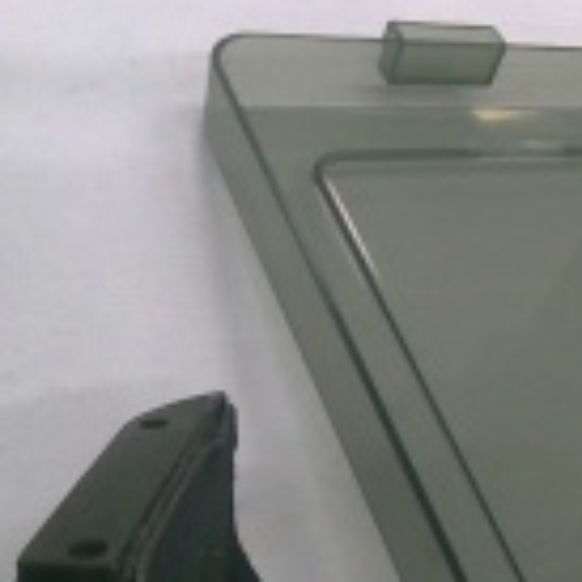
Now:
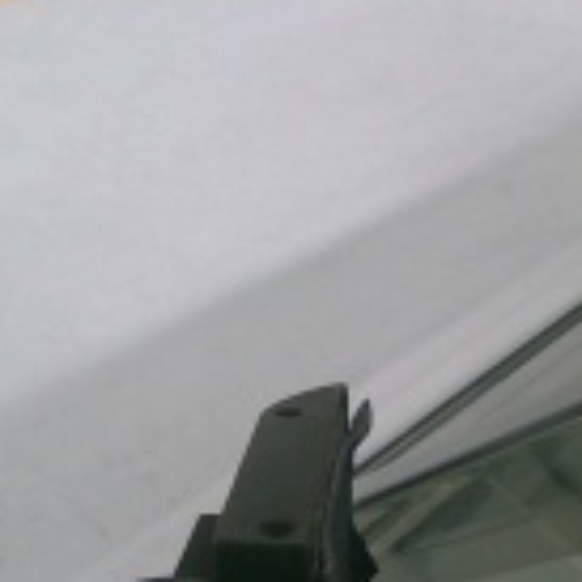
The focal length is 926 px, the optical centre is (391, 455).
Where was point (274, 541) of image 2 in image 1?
on the gripper
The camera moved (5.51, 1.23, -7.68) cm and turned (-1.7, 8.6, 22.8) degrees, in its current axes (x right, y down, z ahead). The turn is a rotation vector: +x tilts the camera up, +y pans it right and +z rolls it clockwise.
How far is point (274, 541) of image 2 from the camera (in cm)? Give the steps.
Same point in image 1: it moves with the camera, so can't triangulate
Depth by eye ≈ 7.9 cm
